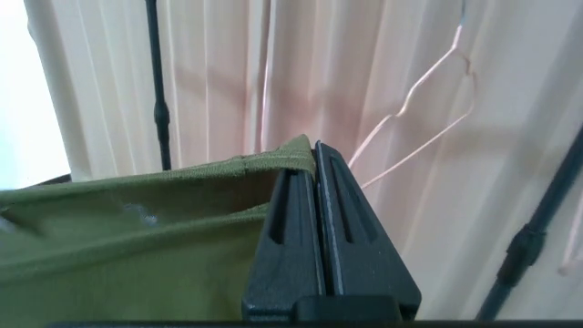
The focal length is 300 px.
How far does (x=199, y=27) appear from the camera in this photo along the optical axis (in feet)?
2.534

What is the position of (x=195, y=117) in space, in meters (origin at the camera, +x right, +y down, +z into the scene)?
(-0.299, -0.146, 0.933)

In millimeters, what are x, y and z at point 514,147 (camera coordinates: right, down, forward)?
(475, -36, 623)

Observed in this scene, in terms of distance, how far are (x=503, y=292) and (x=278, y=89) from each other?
615 mm

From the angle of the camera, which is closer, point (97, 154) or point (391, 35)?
point (391, 35)

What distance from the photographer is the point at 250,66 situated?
789 mm

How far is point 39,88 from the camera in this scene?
3.993 ft

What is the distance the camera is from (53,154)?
1.405 meters

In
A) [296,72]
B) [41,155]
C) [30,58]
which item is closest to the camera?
[296,72]

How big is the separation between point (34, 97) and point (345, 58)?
136.4 centimetres

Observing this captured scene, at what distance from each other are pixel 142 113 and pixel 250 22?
1.749 feet

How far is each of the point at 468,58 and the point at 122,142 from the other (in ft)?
3.791

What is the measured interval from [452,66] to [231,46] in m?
0.525

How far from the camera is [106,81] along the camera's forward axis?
1.034 m

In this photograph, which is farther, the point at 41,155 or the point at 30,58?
the point at 41,155

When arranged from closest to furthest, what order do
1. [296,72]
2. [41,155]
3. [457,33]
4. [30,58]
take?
[457,33] < [296,72] < [30,58] < [41,155]

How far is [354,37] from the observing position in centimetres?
65.0

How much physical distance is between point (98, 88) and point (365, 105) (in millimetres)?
961

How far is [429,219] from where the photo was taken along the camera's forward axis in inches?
30.30

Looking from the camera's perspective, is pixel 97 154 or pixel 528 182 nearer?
pixel 528 182

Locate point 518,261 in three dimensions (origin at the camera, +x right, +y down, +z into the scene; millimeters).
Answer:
(296, 126, 380)

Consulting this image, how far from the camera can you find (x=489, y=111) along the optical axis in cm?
61.8

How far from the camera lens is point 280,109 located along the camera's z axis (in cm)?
79.6
